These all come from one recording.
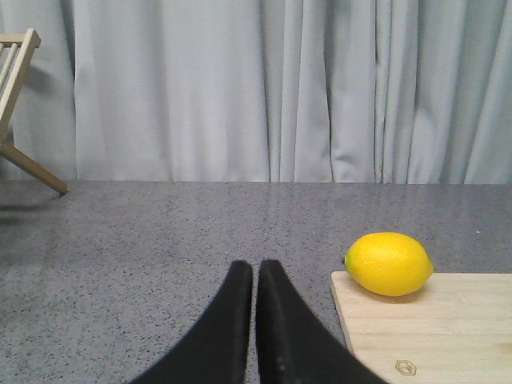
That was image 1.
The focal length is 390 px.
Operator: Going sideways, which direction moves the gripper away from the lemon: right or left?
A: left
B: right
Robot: A: left
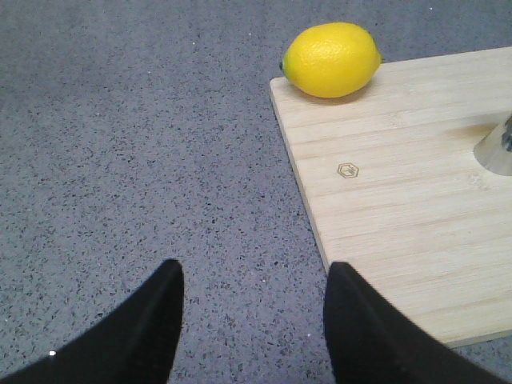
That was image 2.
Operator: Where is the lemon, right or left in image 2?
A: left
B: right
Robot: B: right
